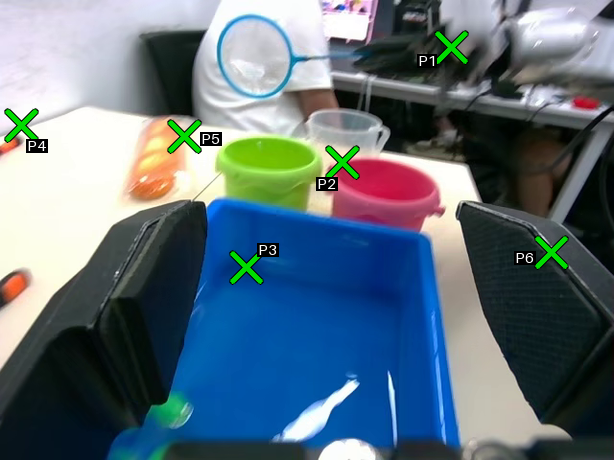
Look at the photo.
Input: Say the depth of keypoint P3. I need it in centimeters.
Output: 36.2 centimetres.
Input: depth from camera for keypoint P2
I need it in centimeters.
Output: 41.2 centimetres.
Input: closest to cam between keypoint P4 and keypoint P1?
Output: Keypoint P1.
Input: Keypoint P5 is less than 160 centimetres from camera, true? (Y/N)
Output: Y.
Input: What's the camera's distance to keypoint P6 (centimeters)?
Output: 6.5 centimetres.
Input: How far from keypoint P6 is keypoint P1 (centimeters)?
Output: 33.5 centimetres.
